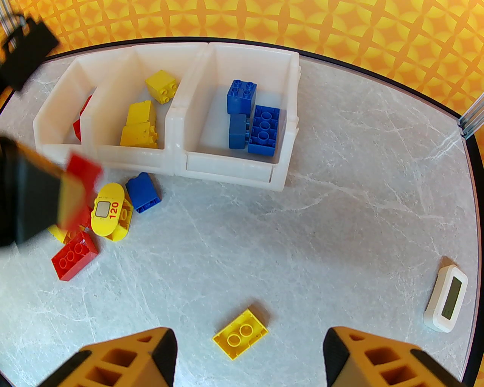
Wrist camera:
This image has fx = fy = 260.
### Would it be false to say the red lego at (79, 251) is to the right of the square yellow brick at (162, 85) from the camera's view?
Yes.

### Does the square yellow brick at (162, 85) fall inside the right half of the frame?
No.

### Scanning the photo from top to bottom, do you reach the square yellow brick at (162, 85) after the red lego at (79, 251)?
No.

### For the red lego at (79, 251) to come early in a sideways sweep across the picture, which side should the sweep start on, left or right?
Left.

### Should a person facing the camera turn right to look at the blue brick at (140, 187)?
Yes.

